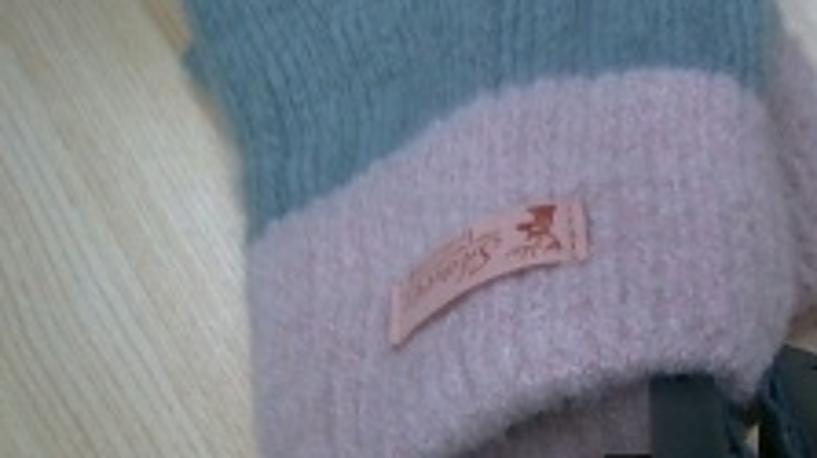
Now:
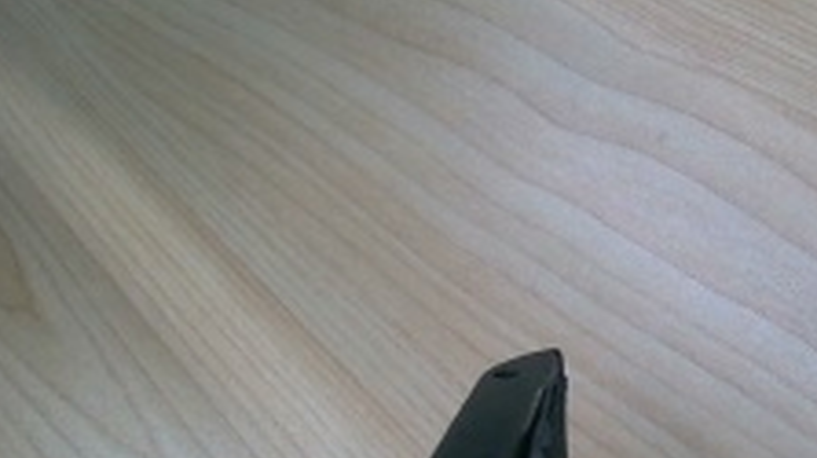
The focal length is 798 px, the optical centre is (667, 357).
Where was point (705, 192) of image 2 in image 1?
out of view
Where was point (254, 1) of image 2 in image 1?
out of view
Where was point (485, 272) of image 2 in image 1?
out of view
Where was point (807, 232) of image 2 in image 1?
out of view
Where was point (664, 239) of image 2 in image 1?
out of view
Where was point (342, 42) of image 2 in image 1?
out of view
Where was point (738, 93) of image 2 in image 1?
out of view
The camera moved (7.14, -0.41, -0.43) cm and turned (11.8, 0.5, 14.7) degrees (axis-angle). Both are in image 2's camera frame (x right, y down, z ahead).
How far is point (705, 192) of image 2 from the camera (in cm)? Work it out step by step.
In image 1: out of view, so can't triangulate
Estimated depth ≈ 16.9 cm
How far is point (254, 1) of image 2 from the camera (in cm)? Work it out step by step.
In image 1: out of view, so can't triangulate
Estimated depth ≈ 20.2 cm
